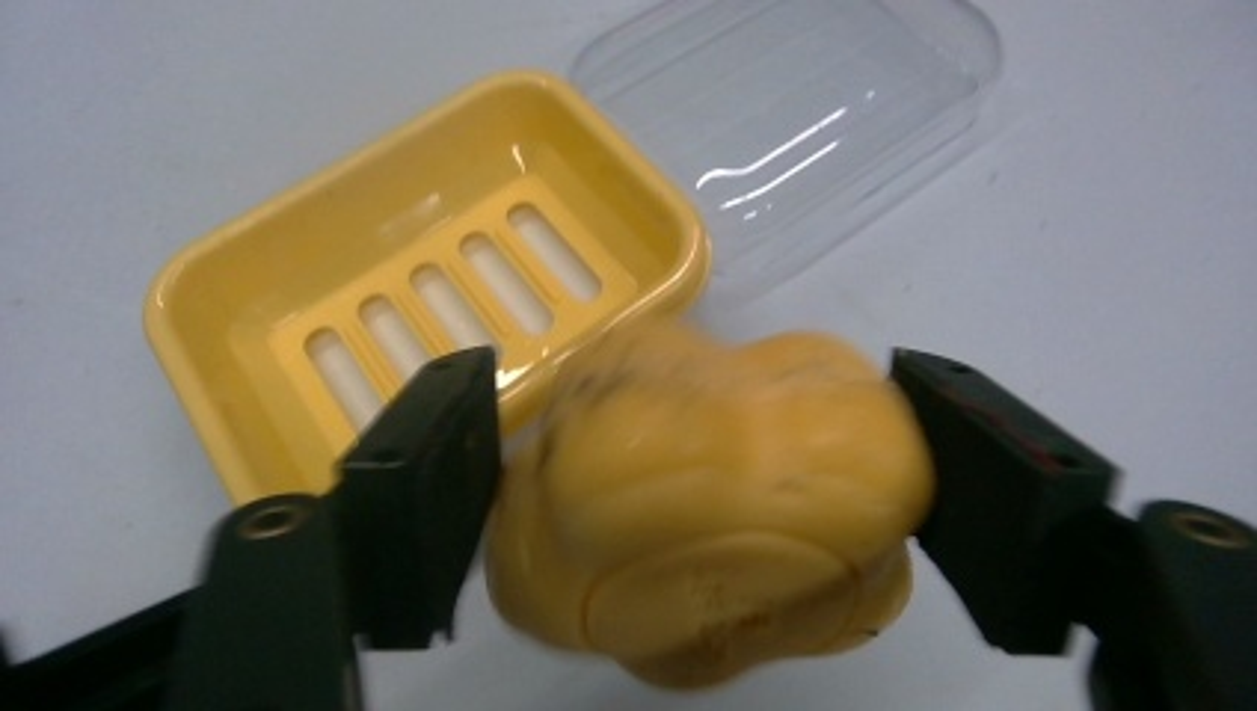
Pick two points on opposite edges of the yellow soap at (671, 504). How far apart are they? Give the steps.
Real span ~ 5.3 cm
Endpoints: (506, 491), (917, 525)
Span in pixels = sqrt((917 - 506)**2 + (525 - 491)**2) = 412 px
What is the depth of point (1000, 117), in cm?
22.1
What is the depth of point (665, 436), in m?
0.074
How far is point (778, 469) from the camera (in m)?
0.073
